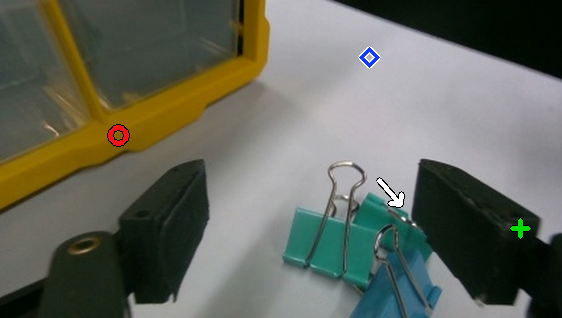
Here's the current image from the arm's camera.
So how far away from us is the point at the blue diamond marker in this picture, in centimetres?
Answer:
31.7
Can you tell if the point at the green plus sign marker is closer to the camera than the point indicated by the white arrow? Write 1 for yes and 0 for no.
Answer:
1
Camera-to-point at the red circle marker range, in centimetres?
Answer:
16.4
